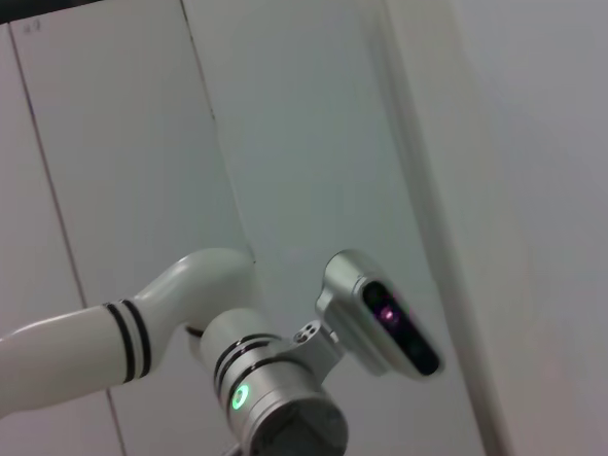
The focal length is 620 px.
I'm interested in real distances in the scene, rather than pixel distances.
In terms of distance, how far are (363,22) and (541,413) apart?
2.198 ft

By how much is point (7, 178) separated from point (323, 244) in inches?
22.64

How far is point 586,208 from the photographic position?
556 mm

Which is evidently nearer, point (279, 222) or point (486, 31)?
point (486, 31)

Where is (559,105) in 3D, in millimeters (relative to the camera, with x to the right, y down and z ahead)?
(225, -108, 549)

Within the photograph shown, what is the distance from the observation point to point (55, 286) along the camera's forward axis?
1135 mm

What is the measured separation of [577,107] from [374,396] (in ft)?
2.200

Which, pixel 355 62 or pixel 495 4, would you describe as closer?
pixel 495 4

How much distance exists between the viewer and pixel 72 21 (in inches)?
44.86

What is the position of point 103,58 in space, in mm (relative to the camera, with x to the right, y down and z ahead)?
(-359, -304, 1137)

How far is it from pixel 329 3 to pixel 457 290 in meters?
0.530

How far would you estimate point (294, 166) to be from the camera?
1091 millimetres

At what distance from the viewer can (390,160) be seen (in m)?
1.060

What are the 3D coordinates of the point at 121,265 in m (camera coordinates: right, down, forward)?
(-0.326, 0.066, 1.127)

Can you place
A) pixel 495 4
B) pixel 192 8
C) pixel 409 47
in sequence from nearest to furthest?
pixel 495 4, pixel 409 47, pixel 192 8

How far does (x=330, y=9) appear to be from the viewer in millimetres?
1074

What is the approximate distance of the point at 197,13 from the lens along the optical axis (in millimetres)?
1124

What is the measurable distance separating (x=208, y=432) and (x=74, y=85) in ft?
2.179

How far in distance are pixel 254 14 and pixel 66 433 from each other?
2.767ft

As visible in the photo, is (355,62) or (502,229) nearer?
(502,229)

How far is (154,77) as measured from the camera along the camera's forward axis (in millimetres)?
1132

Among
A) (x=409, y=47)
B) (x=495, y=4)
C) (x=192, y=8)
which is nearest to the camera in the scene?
(x=495, y=4)

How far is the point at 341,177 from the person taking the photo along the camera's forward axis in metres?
1.075
